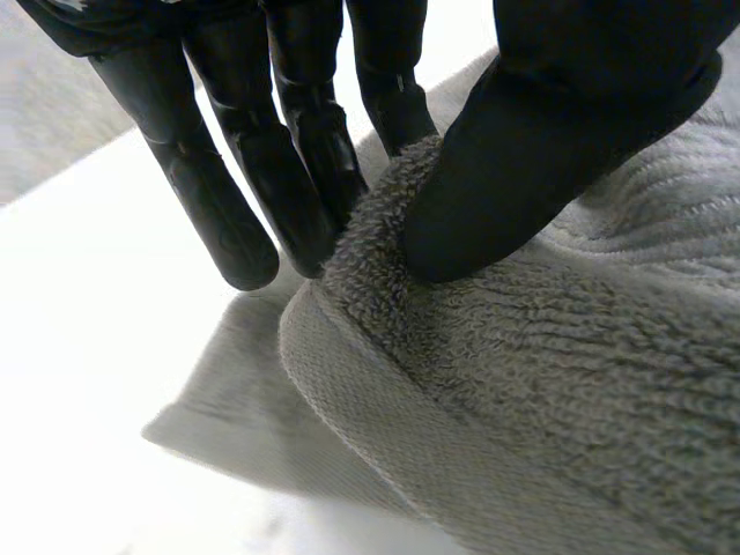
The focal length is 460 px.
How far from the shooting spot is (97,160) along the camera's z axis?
527 millimetres

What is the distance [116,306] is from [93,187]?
10.13 inches

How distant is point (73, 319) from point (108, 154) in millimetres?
329

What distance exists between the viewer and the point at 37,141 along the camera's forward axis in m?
0.546

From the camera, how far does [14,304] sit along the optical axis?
328 mm

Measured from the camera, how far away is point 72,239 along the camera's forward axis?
0.373 meters

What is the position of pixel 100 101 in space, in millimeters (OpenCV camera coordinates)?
(-332, -221, 550)

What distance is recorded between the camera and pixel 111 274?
0.966 ft

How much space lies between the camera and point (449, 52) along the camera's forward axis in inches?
13.10

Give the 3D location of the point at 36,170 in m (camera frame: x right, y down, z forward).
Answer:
(-0.417, -0.138, 0.561)

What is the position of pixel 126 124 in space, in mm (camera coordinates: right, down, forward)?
(-311, -200, 572)

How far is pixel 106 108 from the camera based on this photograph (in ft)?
1.825

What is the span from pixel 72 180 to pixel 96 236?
213 millimetres

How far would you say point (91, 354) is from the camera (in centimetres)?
23.4

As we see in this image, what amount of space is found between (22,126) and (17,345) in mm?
391

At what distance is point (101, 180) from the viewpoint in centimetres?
45.8

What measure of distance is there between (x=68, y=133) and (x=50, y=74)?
0.067 metres
